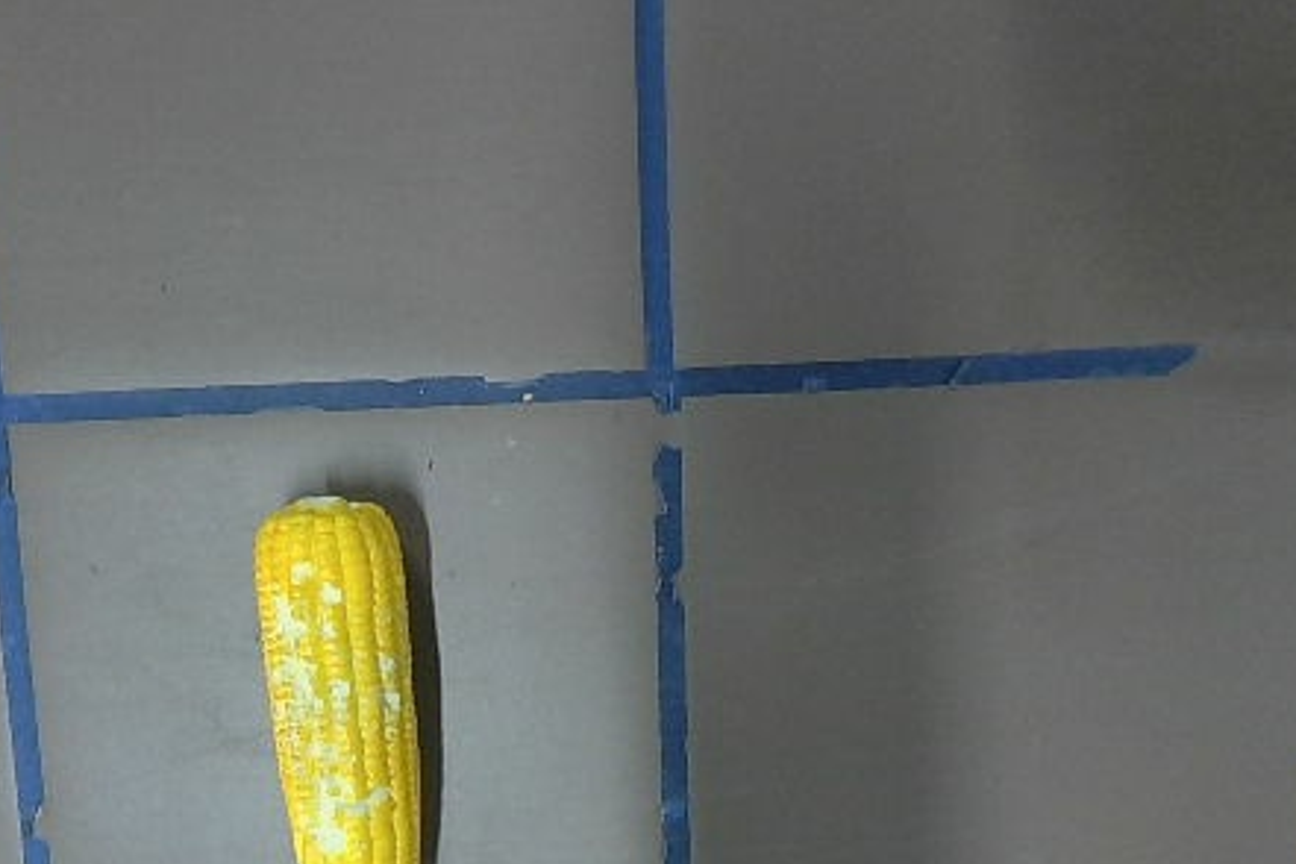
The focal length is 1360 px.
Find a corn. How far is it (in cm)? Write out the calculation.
Position in the image: (330, 562)
Endpoints: (277, 758), (415, 746)
Size in pixels = √((415 − 277)² + (758 − 746)²) = 139 px
Physical size ≈ 4.7 cm
Distance = focal length × physical size ÷ size in pixels = 1360 × 4.7 ÷ 139 = 46.0 cm
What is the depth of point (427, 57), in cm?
46.1
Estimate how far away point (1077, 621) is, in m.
0.491
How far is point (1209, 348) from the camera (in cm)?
47.3
